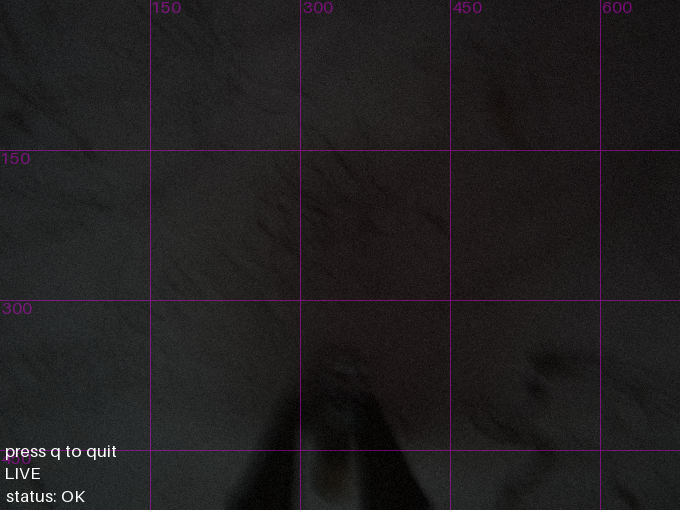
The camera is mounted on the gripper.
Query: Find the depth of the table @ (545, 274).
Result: 8.7 cm
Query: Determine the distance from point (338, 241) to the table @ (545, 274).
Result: 6.2 cm
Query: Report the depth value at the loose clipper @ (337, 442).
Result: 9.1 cm
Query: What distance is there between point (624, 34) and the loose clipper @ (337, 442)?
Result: 12.8 cm
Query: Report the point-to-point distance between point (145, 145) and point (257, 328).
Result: 5.7 cm
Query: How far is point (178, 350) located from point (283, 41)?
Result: 8.9 cm
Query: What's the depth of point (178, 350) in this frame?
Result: 9.0 cm
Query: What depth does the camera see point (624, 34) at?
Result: 7.1 cm
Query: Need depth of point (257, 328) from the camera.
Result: 8.9 cm
